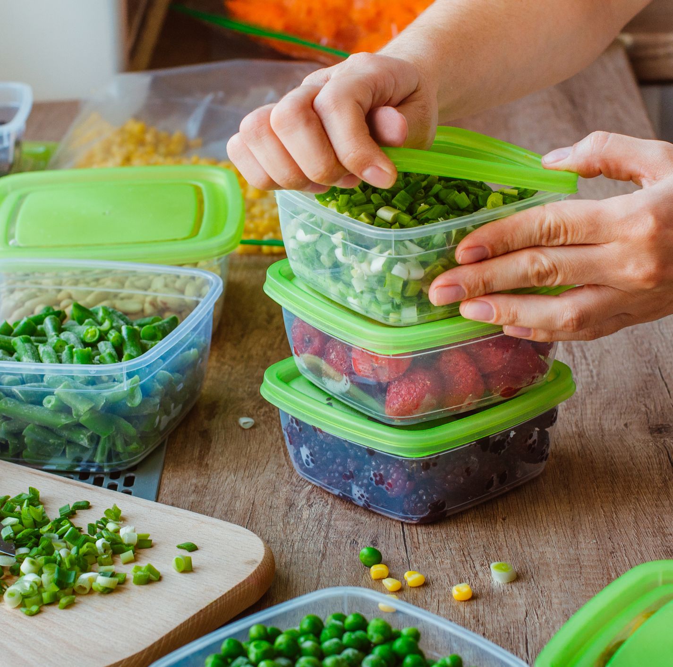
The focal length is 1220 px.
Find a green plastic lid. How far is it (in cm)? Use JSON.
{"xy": [410, 435], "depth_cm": 55.9}
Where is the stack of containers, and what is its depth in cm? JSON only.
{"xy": [407, 351], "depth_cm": 55.4}
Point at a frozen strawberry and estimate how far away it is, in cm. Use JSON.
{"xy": [517, 372], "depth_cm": 57.8}
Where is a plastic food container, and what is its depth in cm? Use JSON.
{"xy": [417, 449], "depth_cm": 56.1}
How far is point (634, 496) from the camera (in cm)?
59.8
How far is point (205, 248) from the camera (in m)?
0.74
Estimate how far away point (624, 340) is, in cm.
73.3
